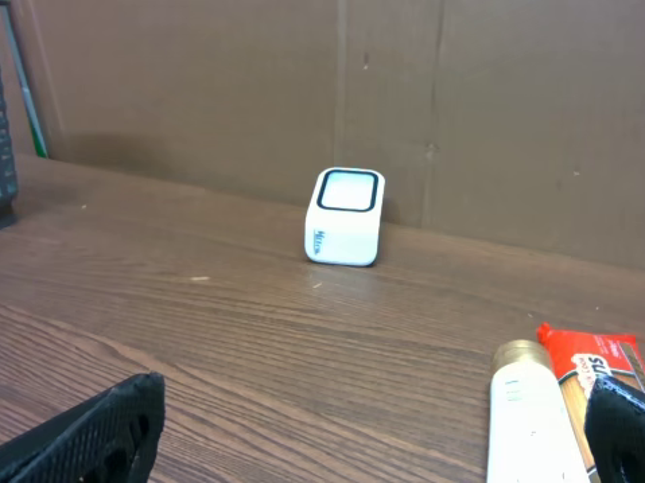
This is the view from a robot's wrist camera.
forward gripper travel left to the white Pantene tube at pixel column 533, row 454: 10.8 centimetres.
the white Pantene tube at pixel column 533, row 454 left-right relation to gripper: Right.
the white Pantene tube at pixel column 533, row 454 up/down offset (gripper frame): 14.9 centimetres down.
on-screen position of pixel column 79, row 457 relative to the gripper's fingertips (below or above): Below.
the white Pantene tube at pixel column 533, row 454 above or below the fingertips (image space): Below.
